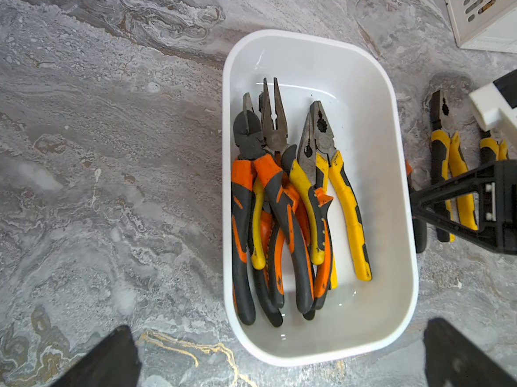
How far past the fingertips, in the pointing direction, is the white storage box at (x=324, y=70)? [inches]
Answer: About 9.6 inches.
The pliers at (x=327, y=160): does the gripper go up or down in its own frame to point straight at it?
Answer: In the end effector's frame, the vertical direction toward the pliers at (x=327, y=160) is down.
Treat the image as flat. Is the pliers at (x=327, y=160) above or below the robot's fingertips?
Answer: In the image, the pliers at (x=327, y=160) is above the robot's fingertips.
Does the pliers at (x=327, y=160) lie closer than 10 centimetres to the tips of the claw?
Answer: no
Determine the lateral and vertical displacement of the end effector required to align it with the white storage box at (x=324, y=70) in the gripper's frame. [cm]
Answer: It's 4.4 centimetres to the right and 3.4 centimetres up.
